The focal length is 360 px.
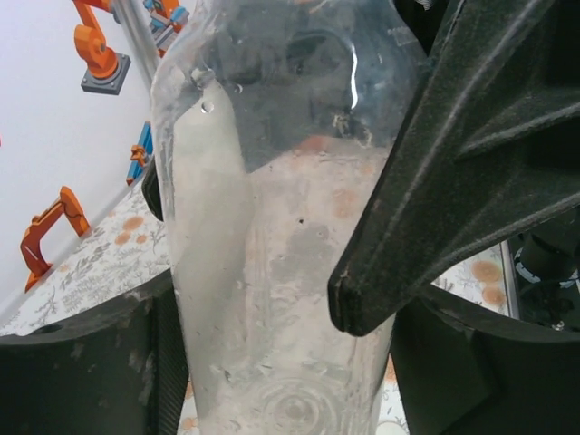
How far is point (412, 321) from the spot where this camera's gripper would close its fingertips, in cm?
6.1

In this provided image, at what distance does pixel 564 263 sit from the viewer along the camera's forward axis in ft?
1.398

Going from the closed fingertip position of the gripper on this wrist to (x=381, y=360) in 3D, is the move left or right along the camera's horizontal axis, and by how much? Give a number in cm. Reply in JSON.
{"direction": "right", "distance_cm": 2.6}

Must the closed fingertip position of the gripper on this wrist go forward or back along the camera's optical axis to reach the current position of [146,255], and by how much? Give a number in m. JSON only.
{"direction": "forward", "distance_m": 0.461}

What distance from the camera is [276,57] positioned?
0.237 ft

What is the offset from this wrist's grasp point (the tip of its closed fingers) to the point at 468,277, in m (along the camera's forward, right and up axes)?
(0.344, 0.252, -0.064)

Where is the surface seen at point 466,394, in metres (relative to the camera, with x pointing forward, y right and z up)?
(0.069, 0.035, -0.035)

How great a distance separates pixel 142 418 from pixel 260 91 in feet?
0.278

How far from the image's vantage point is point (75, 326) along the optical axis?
0.076 m

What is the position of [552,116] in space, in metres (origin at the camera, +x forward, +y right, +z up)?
(0.069, 0.052, 0.020)

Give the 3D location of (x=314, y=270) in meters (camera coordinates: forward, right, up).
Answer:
(0.081, 0.006, -0.012)

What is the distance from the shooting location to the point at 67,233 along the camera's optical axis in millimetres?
680

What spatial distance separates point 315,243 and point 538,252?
0.476m

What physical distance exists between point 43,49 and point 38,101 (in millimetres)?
87

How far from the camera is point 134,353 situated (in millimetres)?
85

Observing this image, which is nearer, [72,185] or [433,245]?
[433,245]

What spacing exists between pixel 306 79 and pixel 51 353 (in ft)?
0.221

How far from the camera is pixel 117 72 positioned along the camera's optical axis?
2.417ft

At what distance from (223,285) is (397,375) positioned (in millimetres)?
69

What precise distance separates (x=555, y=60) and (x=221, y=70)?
0.228 feet

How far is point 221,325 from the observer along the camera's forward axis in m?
0.093

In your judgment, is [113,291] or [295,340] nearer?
[295,340]

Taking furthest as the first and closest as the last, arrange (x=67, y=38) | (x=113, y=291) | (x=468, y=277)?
(x=67, y=38) > (x=113, y=291) > (x=468, y=277)

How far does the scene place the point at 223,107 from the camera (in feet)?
0.238

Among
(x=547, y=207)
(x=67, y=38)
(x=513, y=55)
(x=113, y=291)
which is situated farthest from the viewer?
(x=67, y=38)

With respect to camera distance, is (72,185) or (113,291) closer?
(113,291)

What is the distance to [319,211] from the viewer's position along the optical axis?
0.076 meters
